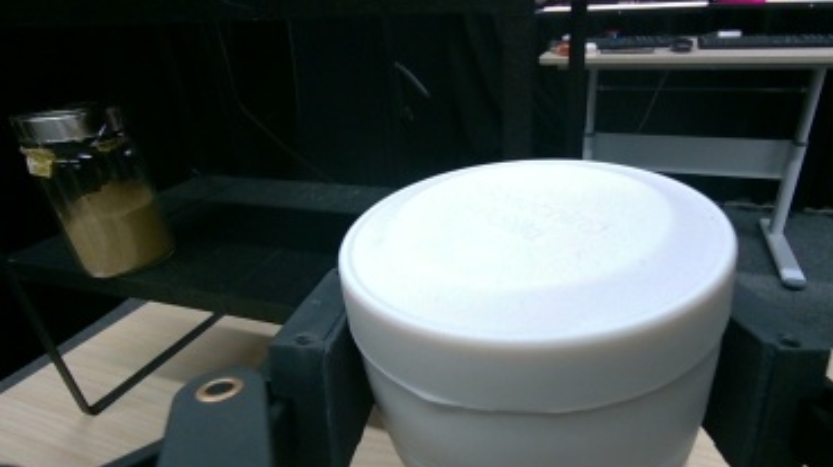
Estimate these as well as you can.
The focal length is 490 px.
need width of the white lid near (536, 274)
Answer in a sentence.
The span of the white lid near (536, 274) from edge to edge is 5.1 centimetres.
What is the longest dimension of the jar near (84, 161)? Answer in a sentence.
Judging from the image, the jar near (84, 161) is about 10.5 centimetres long.
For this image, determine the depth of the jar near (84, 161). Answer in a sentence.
Along the camera's viewing axis, the jar near (84, 161) is 29.9 centimetres out.
